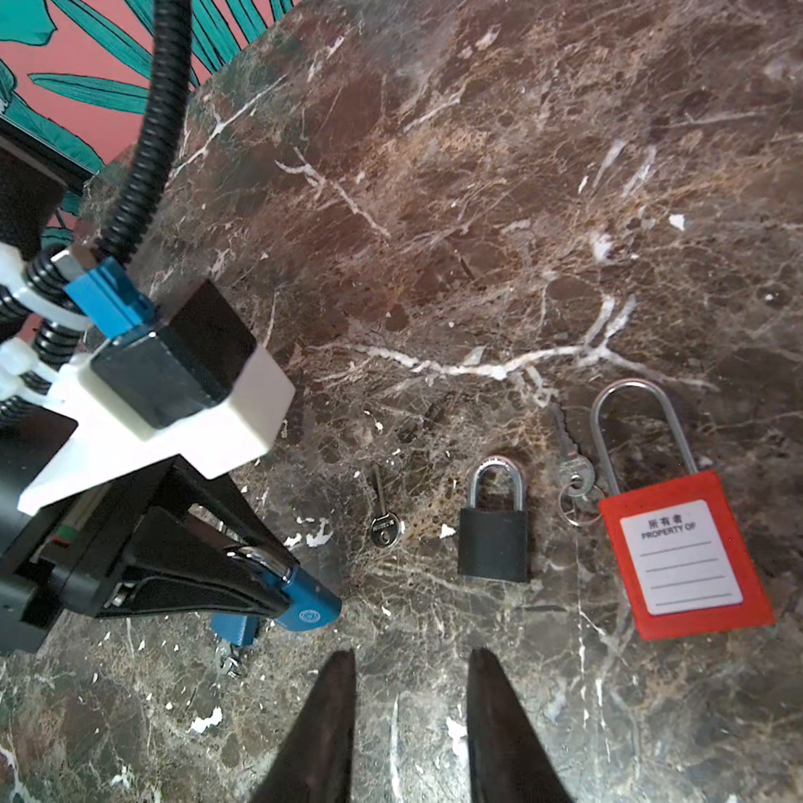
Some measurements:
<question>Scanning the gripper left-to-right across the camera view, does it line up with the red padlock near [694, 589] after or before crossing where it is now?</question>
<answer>after</answer>
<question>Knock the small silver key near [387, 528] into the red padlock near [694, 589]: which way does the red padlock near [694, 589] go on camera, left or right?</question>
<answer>right</answer>
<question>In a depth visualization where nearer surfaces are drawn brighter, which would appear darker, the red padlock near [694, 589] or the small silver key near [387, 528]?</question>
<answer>the small silver key</answer>
